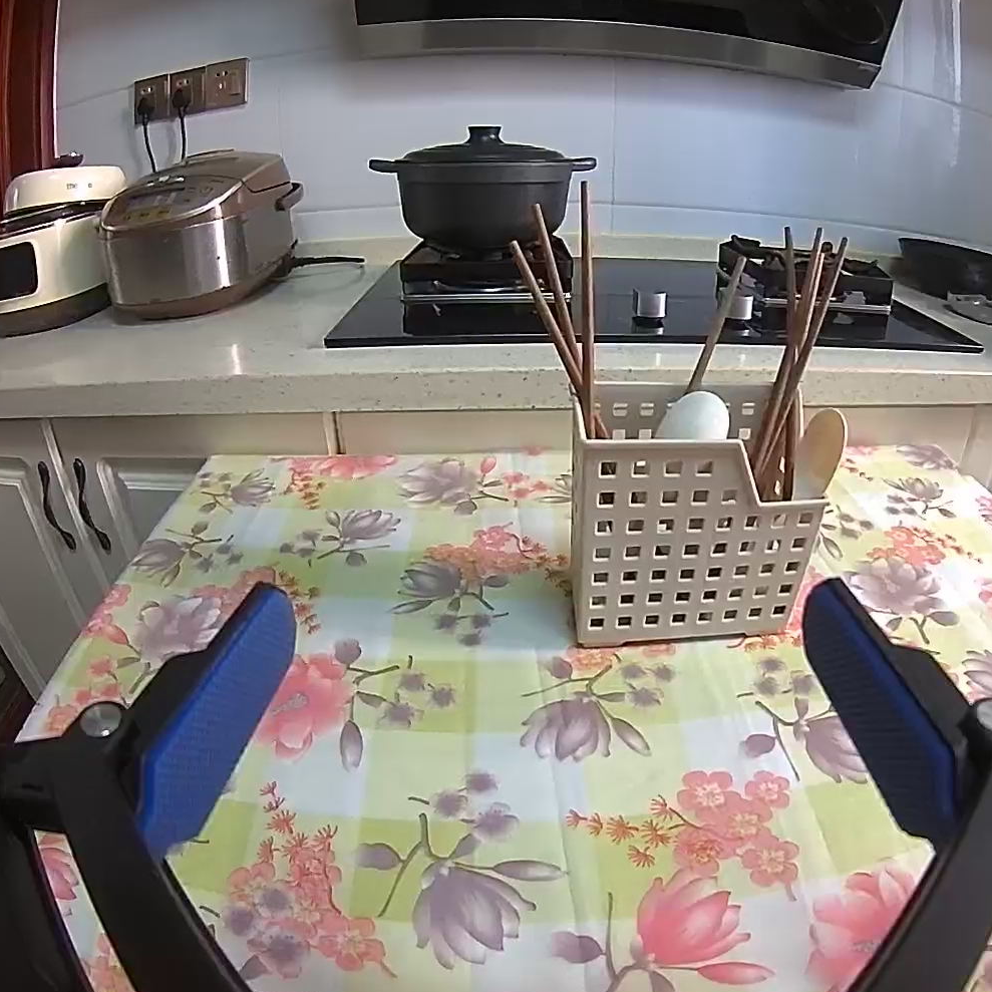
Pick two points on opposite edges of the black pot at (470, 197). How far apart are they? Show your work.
True size ≈ 23.2 cm
Opposite edges: (403, 216), (576, 158)
Apparent size = √((576 − 403)² + (216 − 158)²) = 182 px
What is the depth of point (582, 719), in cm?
31.9
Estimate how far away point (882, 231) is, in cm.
112.0
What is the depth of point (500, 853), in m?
0.239
